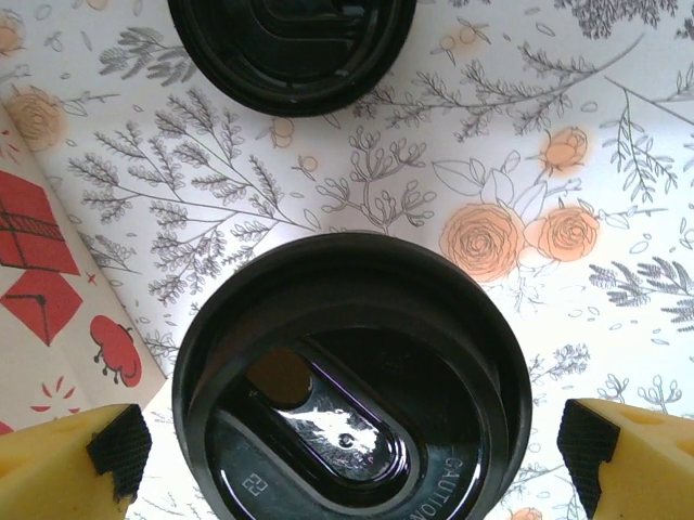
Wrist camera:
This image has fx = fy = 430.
The side-to-side move that centers the gripper on the flat black lid at (293, 43) is 0.023 m to the left.
In gripper coordinates, the offset from the fingertips to the takeout coffee at (351, 379) is 0.001 m to the left, 0.000 m up and 0.013 m forward.
Looking down the gripper's axis, the fingertips are behind the flat black lid at (293, 43) by 0.123 m.
